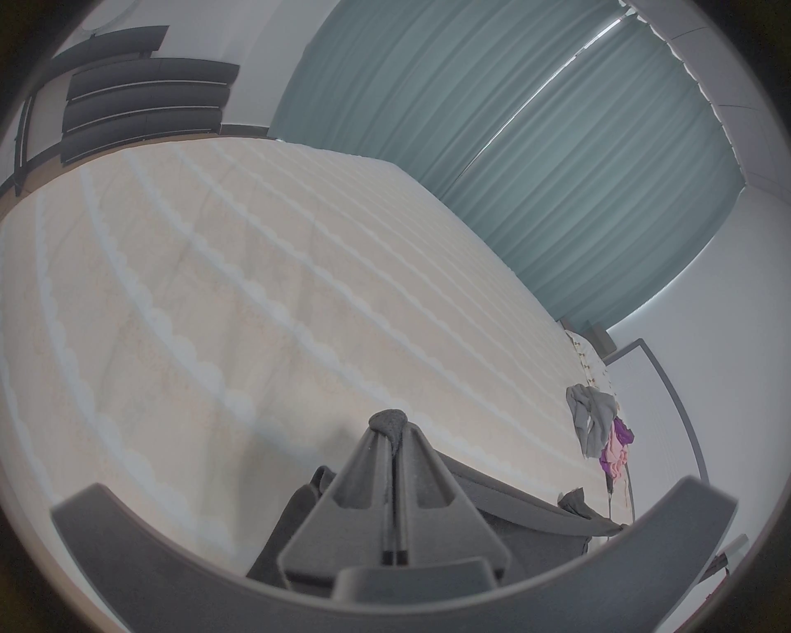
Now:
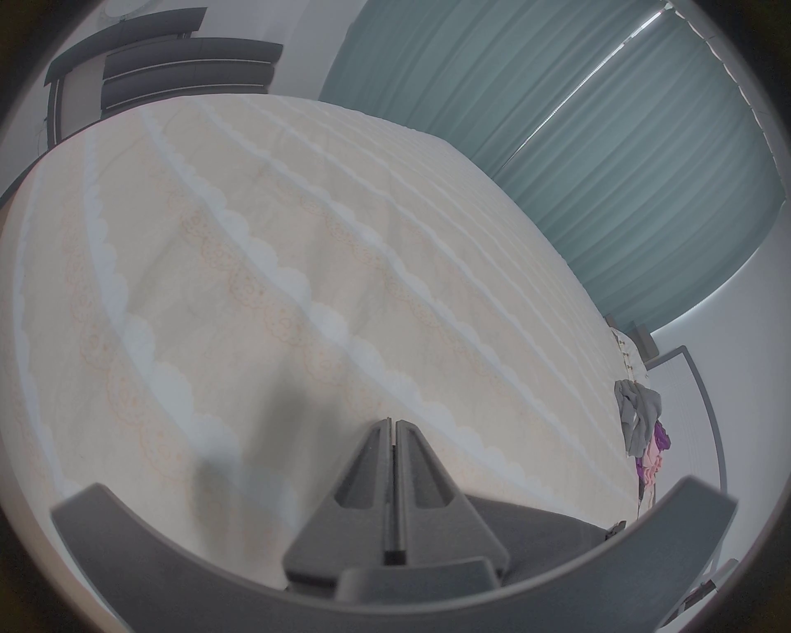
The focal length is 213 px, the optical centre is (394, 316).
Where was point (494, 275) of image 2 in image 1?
[417, 319]
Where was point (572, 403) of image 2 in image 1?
[504, 429]
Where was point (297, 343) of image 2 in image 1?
[217, 427]
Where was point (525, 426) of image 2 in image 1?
hidden
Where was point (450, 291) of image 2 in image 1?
[359, 352]
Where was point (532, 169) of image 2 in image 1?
[481, 185]
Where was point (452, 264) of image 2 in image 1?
[366, 321]
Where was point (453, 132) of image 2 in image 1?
[404, 153]
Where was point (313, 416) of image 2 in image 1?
[234, 480]
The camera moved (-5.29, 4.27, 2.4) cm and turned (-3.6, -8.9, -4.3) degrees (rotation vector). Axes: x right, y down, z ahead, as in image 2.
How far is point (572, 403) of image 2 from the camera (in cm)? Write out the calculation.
In image 1: (504, 429)
Lens distortion: too large to triangulate
Depth by eye ≈ 22.1 cm
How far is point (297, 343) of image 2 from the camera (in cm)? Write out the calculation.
In image 1: (217, 427)
Lens distortion: too large to triangulate
Depth by eye ≈ 9.8 cm
